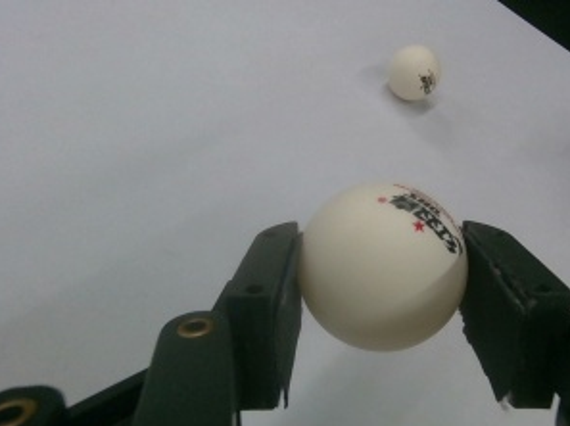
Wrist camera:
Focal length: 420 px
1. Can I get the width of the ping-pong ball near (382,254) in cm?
3.4
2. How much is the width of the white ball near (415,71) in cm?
3.6
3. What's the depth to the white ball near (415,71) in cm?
29.7
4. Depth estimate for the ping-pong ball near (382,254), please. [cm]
7.2
